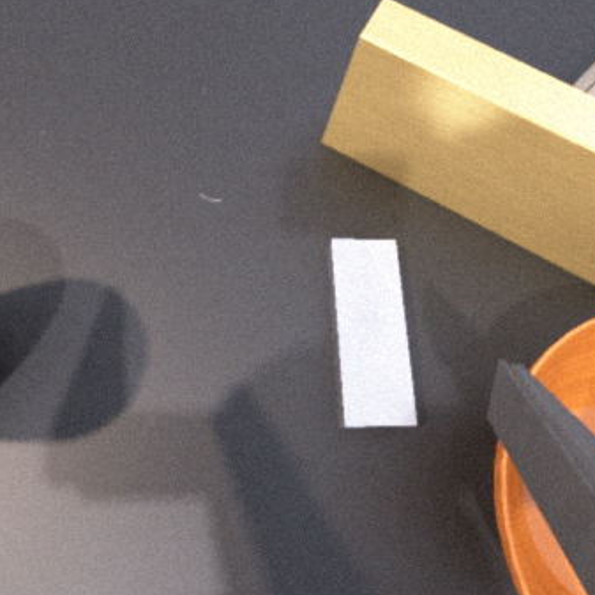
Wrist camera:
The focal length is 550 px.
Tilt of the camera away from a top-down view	18°
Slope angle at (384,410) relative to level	0°
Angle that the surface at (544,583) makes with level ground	46°
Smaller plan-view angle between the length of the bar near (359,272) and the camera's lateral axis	88°
